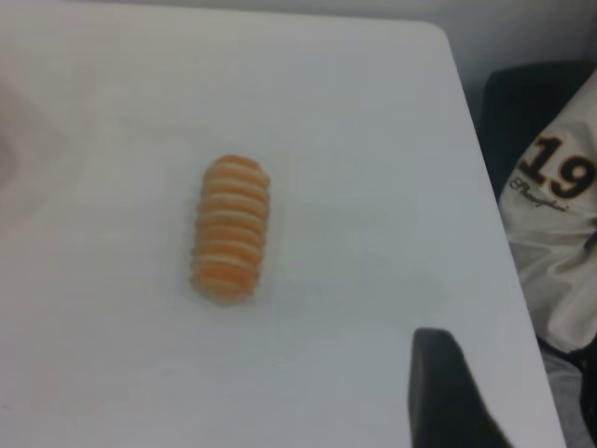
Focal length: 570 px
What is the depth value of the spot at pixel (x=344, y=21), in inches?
About 28.8 in
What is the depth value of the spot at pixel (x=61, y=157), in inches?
About 22.2 in
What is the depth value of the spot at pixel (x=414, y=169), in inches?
About 24.0 in
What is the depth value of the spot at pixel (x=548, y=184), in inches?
About 25.6 in
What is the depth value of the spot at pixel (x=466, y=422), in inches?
About 3.5 in
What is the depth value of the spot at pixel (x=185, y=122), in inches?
About 23.9 in
